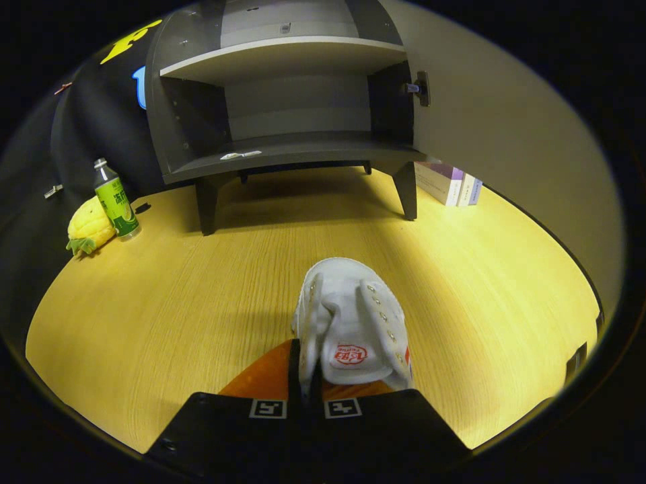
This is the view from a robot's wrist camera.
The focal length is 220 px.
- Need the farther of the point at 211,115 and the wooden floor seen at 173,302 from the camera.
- Depth comparison of the point at 211,115 and the wooden floor seen at 173,302: the farther is the point at 211,115.
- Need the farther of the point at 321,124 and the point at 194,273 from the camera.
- Depth comparison of the point at 321,124 and the point at 194,273: the farther is the point at 321,124.
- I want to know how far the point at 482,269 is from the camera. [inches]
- The scene depth at the point at 482,269 is 9.4 in.
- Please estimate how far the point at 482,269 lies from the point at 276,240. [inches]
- The straight-line distance between the point at 482,269 and the point at 276,240 is 11.4 in.
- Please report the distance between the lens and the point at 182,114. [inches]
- The depth of the point at 182,114 is 8.6 in.
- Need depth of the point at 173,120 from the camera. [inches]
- The depth of the point at 173,120 is 8.0 in.
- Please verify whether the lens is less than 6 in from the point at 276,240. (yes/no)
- No
